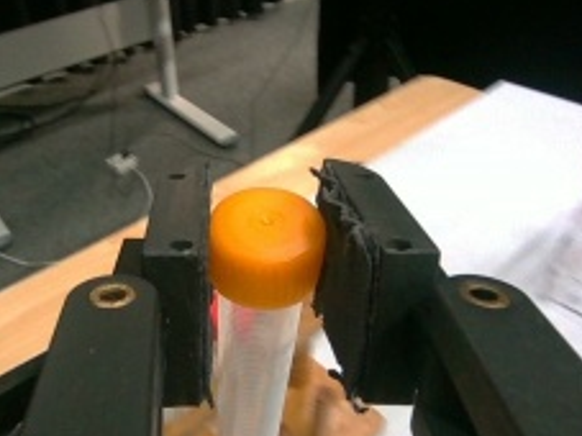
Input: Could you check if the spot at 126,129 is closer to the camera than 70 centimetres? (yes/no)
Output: No
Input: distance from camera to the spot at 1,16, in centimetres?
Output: 169.5 centimetres
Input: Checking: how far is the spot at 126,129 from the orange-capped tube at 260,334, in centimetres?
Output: 178.0 centimetres
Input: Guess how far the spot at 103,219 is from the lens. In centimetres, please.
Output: 141.3 centimetres
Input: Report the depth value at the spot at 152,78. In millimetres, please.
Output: 2056 millimetres
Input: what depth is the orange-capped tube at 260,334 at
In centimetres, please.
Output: 9.6 centimetres
